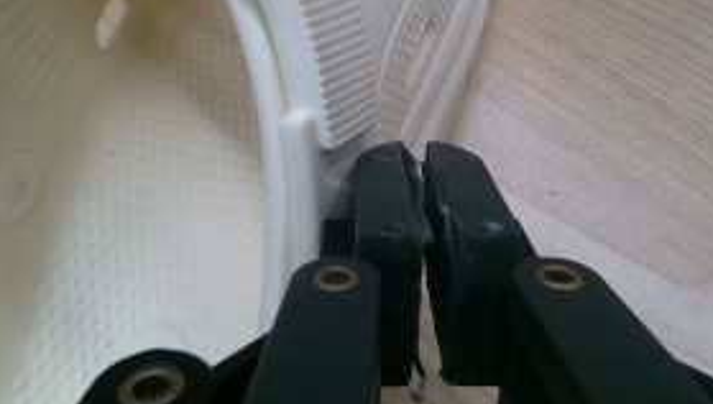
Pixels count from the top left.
1. depth from camera for the spot at [49, 351]
Use cm.
About 15.9 centimetres
2. Estimate how far the spot at [566, 3] lies from the spot at [376, 187] in the physical scene. Use cm.
About 11.5 centimetres
3. Camera-to-spot at [272, 221] range (cm)?
About 9.3 centimetres
4. Is the spot at [236, 338] further away from the camera than the spot at [438, 269]? (Y/N)
Y
5. Can you tell how far the spot at [376, 187] is from the camera (cm)?
About 8.8 centimetres
6. In the actual world, the spot at [236, 338] is how far from the spot at [272, 221] (cm)?
About 8.0 centimetres
